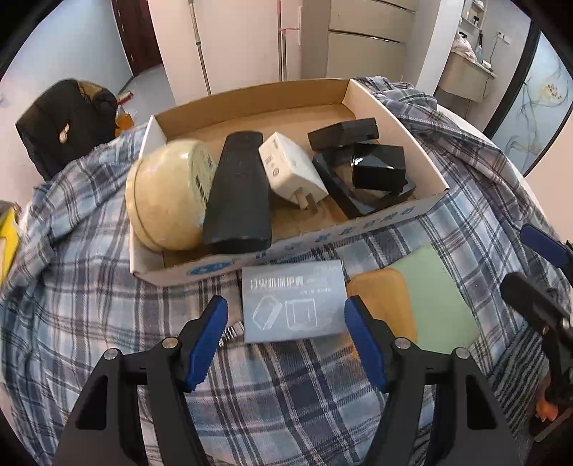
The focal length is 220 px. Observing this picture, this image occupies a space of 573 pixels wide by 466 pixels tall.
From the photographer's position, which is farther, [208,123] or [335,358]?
[208,123]

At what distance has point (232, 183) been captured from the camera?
13.7cm

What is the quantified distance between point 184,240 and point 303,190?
8.5 cm

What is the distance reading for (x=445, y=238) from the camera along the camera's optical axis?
0.166 m

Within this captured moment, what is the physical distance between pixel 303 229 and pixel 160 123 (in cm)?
19.8

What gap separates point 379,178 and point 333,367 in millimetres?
137

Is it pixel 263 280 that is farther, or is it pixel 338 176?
pixel 338 176

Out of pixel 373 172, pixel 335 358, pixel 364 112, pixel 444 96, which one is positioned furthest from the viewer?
pixel 444 96

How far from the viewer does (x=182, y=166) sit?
0.338 ft

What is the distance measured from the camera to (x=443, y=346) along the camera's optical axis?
4.53 inches

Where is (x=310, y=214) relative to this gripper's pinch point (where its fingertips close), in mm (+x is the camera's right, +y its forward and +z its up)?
(19, 41, 56)

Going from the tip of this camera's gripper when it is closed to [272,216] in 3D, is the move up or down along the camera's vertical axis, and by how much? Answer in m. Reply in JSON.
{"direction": "up", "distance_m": 0.054}

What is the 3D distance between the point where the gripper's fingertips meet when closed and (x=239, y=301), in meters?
0.035

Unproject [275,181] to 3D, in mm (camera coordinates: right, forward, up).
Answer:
(-8, 142, 40)

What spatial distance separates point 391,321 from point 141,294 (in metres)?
0.179

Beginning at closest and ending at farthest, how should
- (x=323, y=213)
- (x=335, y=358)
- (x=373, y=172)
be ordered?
1. (x=335, y=358)
2. (x=373, y=172)
3. (x=323, y=213)

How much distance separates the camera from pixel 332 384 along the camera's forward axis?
0.118 m

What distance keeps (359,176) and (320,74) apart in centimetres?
127.2

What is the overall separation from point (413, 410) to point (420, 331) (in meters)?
0.101

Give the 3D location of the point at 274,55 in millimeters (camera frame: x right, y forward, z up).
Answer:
(-85, 1097, 1270)

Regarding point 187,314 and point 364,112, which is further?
point 364,112

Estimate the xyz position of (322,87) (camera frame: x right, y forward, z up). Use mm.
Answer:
(43, 214, 185)

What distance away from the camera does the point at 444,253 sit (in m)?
0.159

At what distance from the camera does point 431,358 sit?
63 millimetres

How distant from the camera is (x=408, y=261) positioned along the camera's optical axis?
0.152 m

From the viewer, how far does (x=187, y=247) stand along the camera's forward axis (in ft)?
0.405

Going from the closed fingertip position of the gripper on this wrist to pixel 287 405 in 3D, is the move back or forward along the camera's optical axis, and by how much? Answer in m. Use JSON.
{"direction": "back", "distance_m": 0.018}
